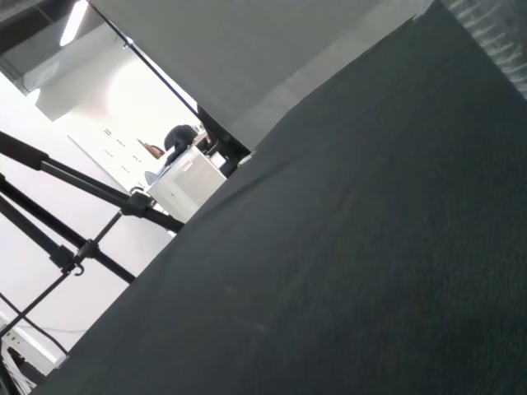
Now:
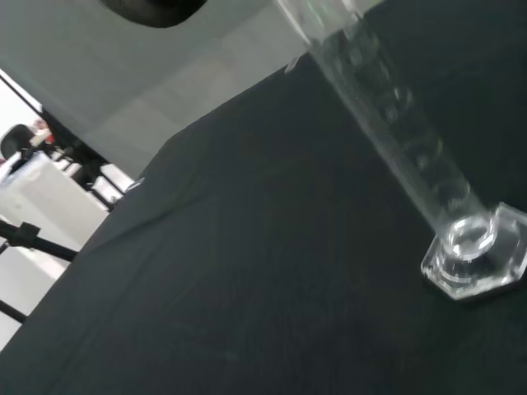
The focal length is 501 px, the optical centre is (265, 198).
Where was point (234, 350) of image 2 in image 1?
[268, 322]
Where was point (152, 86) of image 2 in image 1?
[292, 74]
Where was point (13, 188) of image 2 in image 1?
[168, 178]
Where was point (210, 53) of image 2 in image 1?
[350, 33]
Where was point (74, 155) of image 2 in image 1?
[223, 149]
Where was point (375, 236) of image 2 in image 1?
[479, 166]
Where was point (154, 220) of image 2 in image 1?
[248, 187]
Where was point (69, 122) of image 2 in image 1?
[216, 114]
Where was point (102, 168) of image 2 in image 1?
hidden
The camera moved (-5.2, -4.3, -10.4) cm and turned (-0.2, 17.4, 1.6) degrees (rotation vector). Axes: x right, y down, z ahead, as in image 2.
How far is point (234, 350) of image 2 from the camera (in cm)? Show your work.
Match in image 1: (268, 322)
Lens distortion: small
Corrected for the turn = (268, 322) rotated by (0.2, -17.4, -1.6) degrees = (115, 328)
Parallax in x = 115 - 234 = -119 px
Pixels from centre = 115 - 265 = -150 px
Depth = (focal length * move right - pixels from centre * move ahead) / parallax = (501 * (-5.2) - (-150) * (-10.4)) / (-119) = (-2605.2 - 1560) / (-119) = -4165.2 / (-119) = 35.0 cm
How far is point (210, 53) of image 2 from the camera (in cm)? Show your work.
Match in image 1: (350, 33)
Lens distortion: small
Corrected for the turn = (350, 33) rotated by (0.2, -17.4, -1.6) degrees = (192, 31)
Parallax in y = 31 - 53 = -22 px
Pixels from centre = 31 - 198 = -167 px
Depth = (focal length * move down - pixels from centre * move ahead) / parallax = (501 * (-4.3) - (-167) * (-10.4)) / (-22) = (-2154.3 - 1736.8) / (-22) = -3891.1 / (-22) = 176.9 cm
